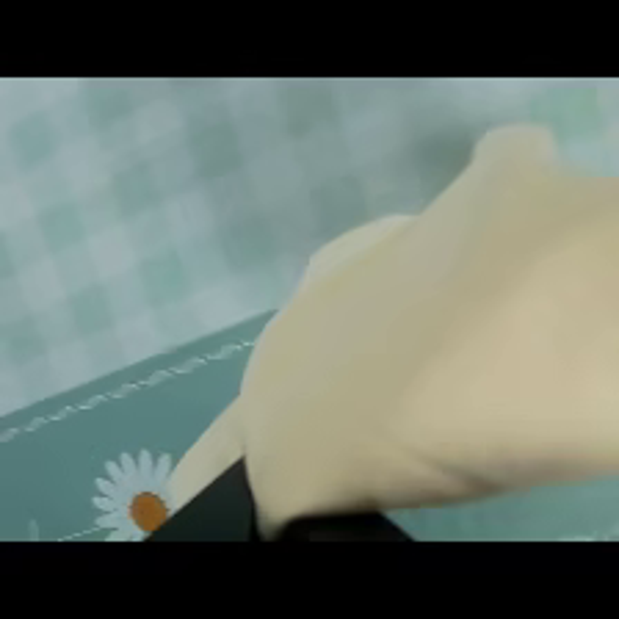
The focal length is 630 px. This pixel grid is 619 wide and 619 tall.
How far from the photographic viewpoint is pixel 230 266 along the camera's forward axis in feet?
1.769

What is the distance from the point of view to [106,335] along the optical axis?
22.99 inches

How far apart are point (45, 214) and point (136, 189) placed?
9.7 centimetres

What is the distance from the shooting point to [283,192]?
516mm

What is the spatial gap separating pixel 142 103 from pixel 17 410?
31.7cm

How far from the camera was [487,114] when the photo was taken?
0.457 m

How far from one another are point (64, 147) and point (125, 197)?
7.3 cm

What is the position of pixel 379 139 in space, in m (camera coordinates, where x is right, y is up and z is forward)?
(0.085, 0.157, 0.486)

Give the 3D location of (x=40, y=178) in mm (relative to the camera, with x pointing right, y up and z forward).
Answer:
(-209, 151, 579)

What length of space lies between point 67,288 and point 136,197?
4.30 inches

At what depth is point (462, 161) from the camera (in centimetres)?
46.6

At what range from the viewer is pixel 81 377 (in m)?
0.598

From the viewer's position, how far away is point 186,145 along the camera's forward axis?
0.538 metres

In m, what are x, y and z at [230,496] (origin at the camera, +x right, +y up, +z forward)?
(-0.009, -0.037, 0.154)

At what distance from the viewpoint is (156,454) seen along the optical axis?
0.586m

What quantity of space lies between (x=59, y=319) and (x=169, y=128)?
0.670 ft

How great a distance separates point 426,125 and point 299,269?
14.5 cm

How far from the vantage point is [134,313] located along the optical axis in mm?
574
